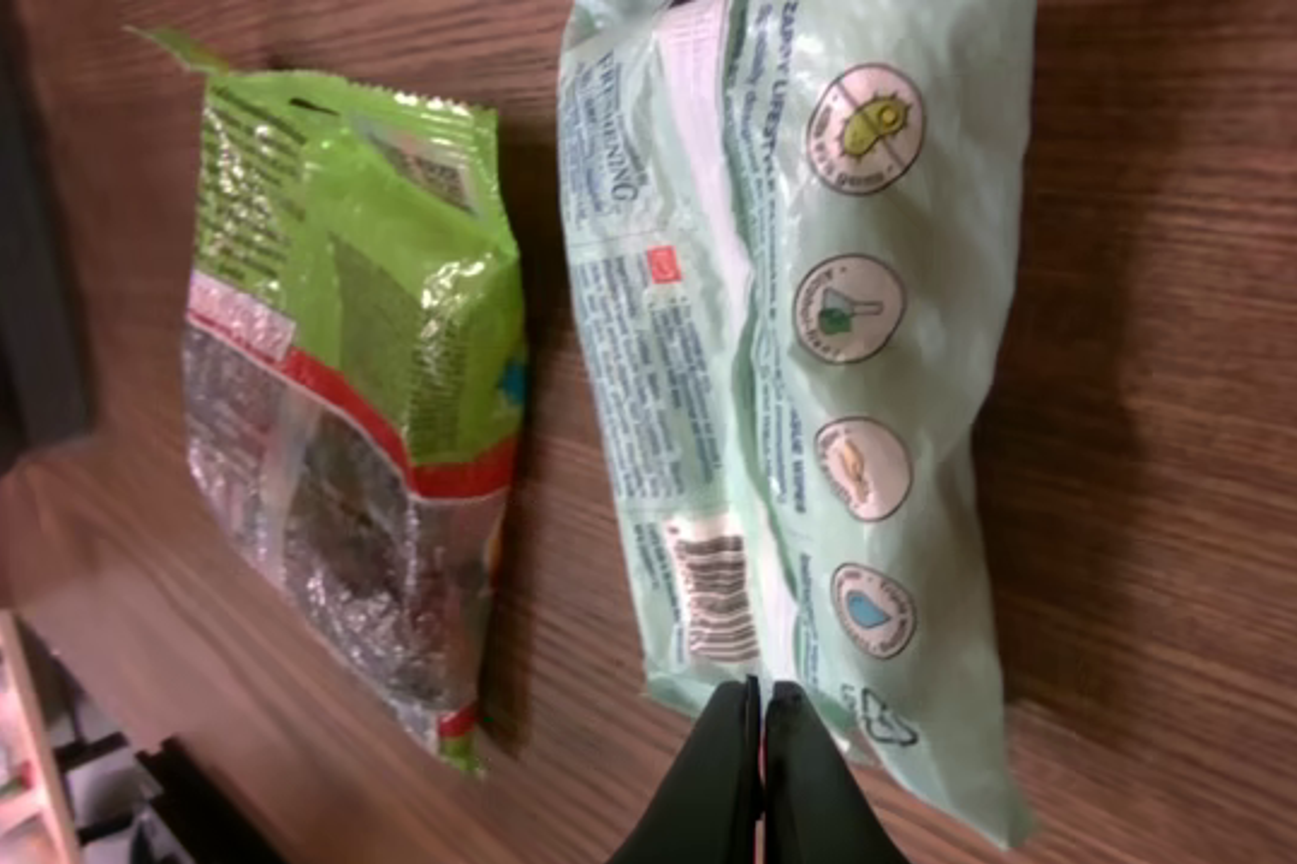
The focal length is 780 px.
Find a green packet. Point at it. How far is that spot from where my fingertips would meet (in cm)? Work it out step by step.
Where the fingertips would meet: pixel (758, 717), depth ≈ 9.5 cm
Green packet: pixel (352, 311), depth ≈ 18.4 cm
Forward = object depth - fingertip depth = 18.4 - 9.5 = 8.9 cm
Right of the fingertips ≈ -9.6 cm
Down from the fingertips ≈ -6.3 cm
Total distance = sqrt(forward^2 + right^2 + down^2) = sqrt(8.9^2 + (-9.6)^2 + (-6.3)^2) = 14.5 cm
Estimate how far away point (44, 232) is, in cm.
36.5
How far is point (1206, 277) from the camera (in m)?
0.094
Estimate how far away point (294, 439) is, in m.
0.206
